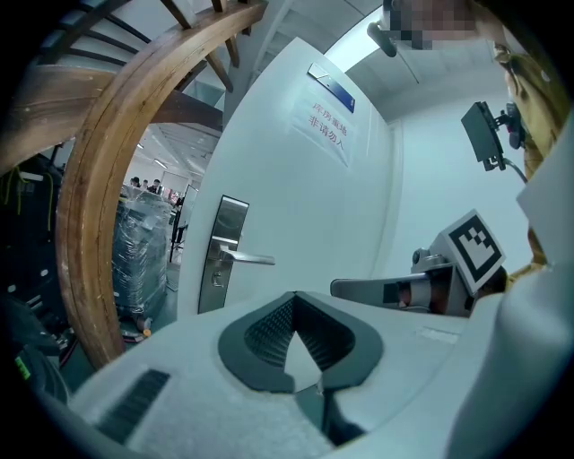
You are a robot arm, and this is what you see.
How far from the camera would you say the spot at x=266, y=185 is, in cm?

35.8

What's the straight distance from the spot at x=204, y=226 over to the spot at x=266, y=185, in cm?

19.4

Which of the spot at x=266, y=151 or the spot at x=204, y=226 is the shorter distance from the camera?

spot at x=204, y=226

